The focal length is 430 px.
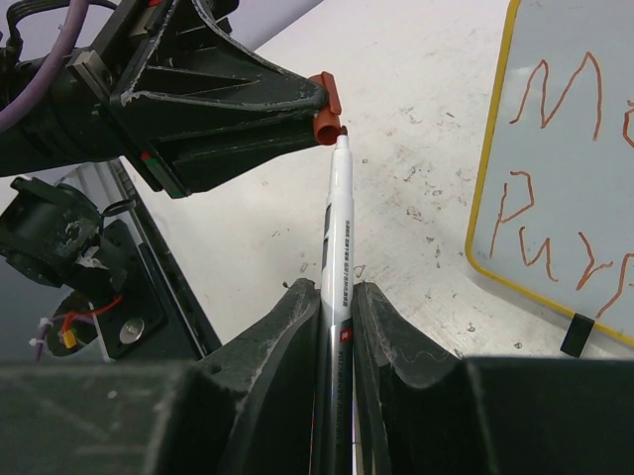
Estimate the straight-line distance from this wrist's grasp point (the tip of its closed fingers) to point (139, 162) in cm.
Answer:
11.7

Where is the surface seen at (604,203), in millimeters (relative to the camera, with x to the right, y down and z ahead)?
(175, -21, 249)

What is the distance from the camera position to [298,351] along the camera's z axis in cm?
8.9

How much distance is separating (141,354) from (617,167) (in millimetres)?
444

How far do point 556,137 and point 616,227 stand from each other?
0.217 ft

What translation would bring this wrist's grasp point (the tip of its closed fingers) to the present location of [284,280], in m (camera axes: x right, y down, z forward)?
(-0.038, 0.025, 0.287)

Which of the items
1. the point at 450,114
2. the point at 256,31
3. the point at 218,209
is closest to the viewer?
the point at 450,114

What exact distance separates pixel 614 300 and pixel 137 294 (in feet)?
1.50

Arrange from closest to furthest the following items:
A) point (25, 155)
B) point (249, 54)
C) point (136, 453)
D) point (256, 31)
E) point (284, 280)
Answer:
1. point (136, 453)
2. point (249, 54)
3. point (25, 155)
4. point (284, 280)
5. point (256, 31)

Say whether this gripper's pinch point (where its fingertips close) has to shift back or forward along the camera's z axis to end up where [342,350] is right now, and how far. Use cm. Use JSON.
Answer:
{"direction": "back", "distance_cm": 3.2}

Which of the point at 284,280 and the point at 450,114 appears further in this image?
the point at 450,114

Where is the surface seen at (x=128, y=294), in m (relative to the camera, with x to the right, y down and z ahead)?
(-0.213, 0.065, 0.500)

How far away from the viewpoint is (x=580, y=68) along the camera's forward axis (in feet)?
0.76

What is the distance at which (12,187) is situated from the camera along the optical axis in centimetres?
39.7

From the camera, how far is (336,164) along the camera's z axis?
163 mm

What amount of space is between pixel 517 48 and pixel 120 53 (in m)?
0.22

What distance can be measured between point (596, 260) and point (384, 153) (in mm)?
266

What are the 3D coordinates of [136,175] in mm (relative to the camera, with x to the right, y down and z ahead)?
(-267, -92, 653)

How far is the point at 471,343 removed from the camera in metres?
0.33

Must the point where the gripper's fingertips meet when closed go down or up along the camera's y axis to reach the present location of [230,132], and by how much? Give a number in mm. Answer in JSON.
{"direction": "up", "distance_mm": 64}

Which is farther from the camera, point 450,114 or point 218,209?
point 218,209

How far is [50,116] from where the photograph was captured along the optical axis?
21.3 centimetres

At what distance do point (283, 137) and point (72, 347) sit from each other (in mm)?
428

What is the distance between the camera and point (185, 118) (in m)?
0.18

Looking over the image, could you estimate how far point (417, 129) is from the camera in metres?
0.49

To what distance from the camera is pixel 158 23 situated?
209mm

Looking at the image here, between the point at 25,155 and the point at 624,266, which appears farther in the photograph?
the point at 624,266
